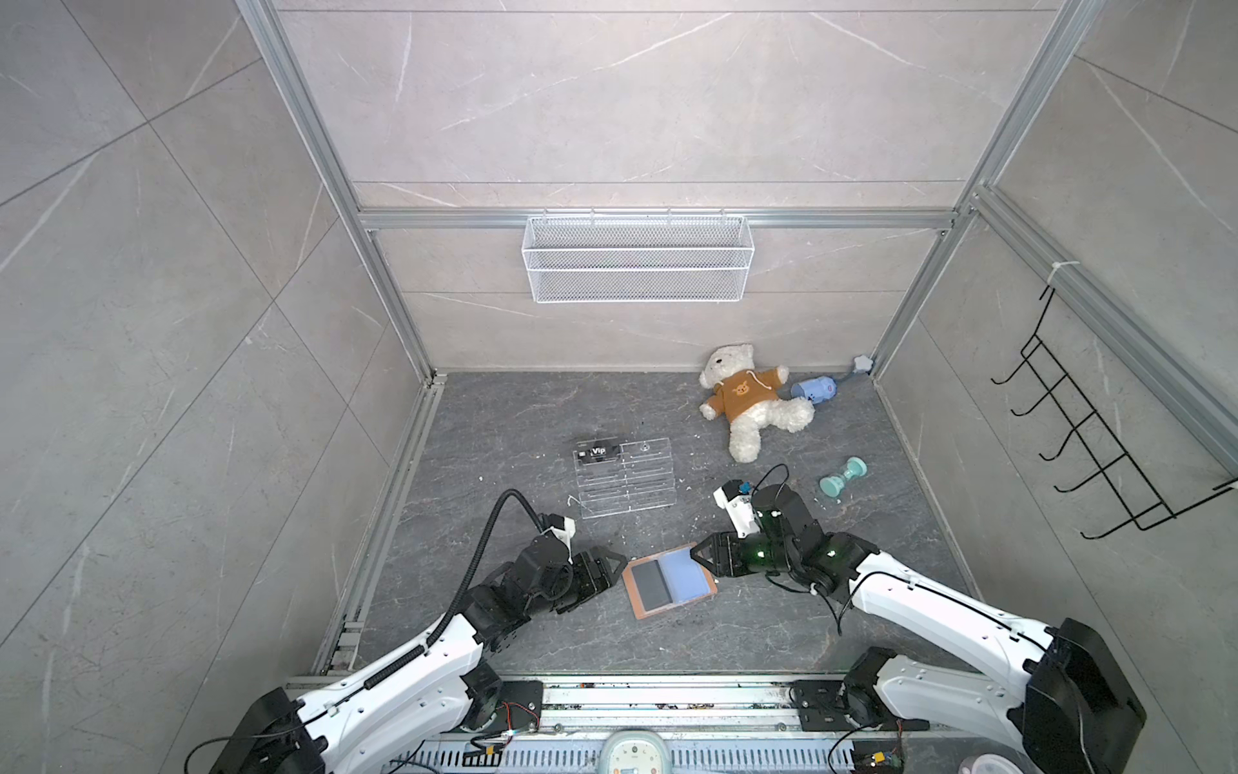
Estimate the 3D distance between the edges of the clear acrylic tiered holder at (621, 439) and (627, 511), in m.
0.151
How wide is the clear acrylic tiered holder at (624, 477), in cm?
20.5
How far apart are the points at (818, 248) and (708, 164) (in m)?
0.311
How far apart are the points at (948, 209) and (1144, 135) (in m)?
0.326
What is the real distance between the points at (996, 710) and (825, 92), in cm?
89.4
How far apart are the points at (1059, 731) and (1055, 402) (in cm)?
53.3
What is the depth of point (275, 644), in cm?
76.0
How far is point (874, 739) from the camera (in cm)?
74.6
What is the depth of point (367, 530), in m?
1.007
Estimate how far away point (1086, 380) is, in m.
0.705
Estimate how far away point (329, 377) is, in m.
0.871
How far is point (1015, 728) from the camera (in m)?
0.463
